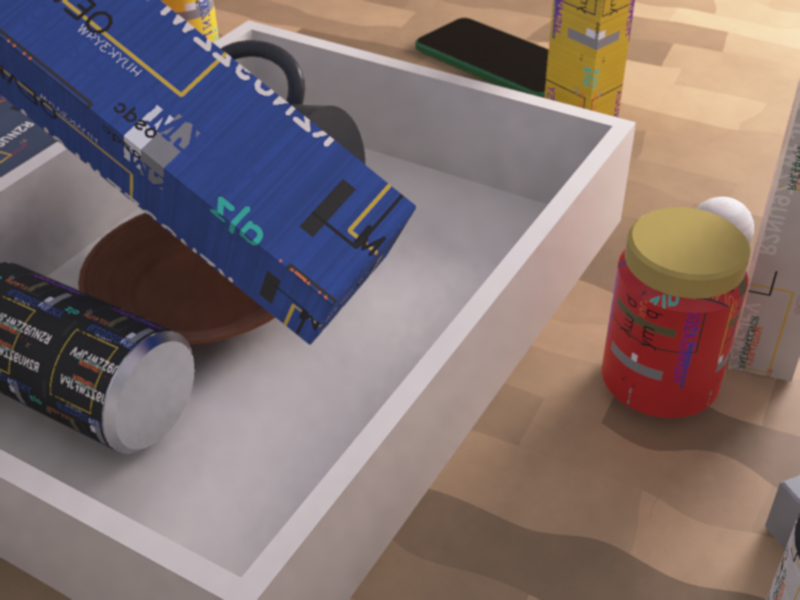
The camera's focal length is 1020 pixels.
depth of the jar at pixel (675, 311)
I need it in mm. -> 494mm
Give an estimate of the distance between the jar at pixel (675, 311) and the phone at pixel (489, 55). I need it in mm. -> 418mm
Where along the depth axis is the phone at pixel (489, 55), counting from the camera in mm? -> 851mm
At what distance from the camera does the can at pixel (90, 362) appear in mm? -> 493mm
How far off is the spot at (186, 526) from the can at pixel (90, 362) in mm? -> 92mm
